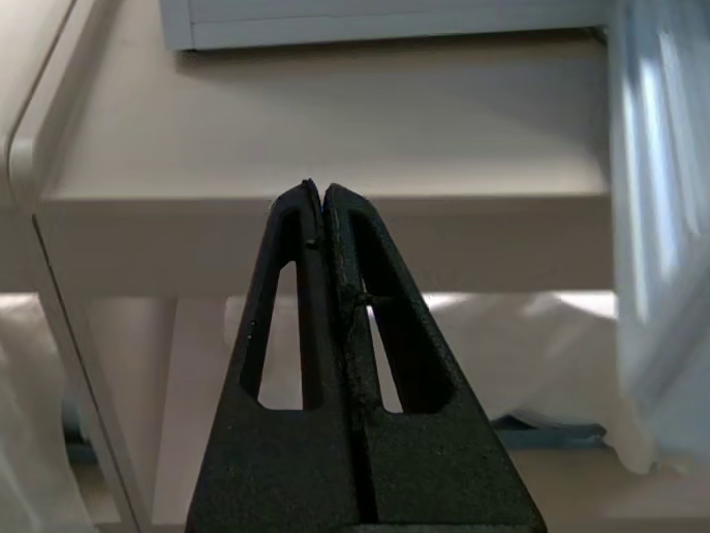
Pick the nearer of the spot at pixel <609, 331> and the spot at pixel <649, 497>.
the spot at pixel <609, 331>
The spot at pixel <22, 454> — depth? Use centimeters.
around 69.6 cm
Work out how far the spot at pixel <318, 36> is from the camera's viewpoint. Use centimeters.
around 50.2 cm
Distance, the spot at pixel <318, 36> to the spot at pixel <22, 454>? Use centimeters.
around 54.0 cm
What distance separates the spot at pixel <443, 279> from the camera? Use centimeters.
around 46.9 cm
